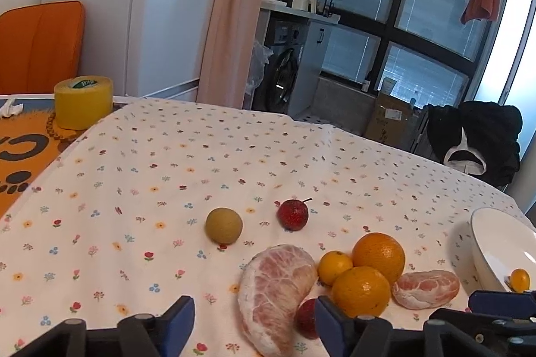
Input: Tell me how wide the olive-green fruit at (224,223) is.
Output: 2.7 cm
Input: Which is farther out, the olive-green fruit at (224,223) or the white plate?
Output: the white plate
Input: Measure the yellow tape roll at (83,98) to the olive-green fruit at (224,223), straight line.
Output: 25.6 cm
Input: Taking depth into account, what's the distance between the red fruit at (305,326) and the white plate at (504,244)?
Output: 29.9 cm
